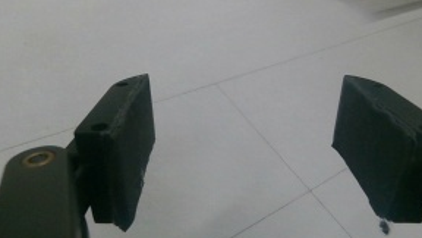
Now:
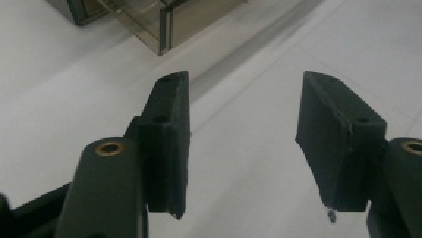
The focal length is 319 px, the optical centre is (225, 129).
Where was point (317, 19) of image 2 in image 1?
out of view
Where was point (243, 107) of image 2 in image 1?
[417, 26]
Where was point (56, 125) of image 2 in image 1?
[316, 7]
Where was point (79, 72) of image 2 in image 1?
out of view
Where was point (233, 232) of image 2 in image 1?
[420, 65]
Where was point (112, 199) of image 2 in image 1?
on the gripper
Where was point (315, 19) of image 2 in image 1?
out of view
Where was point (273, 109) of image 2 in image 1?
out of view
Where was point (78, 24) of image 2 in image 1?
out of view
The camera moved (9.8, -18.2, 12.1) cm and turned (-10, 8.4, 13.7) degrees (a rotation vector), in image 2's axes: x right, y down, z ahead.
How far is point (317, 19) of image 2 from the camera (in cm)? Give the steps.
Match in image 1: out of view, so can't triangulate
Depth by eye ≈ 24.5 cm
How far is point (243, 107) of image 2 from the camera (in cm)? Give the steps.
Match in image 1: (417, 26)
Lens distortion: small
Corrected for the turn = (417, 26) rotated by (10, -8.4, -13.7) degrees = (336, -69)
Disparity in y = -69 - 107 = -176 px
Pixels from centre = -69 - 129 = -198 px
Depth = (focal length · move down - pixels from centre · move ahead) / disparity = (319 · (-18.2) - (-198) · 12.1) / (-176) = (-5805.8 - (-2395.8)) / (-176) = -3410 / (-176) = 19.4 cm
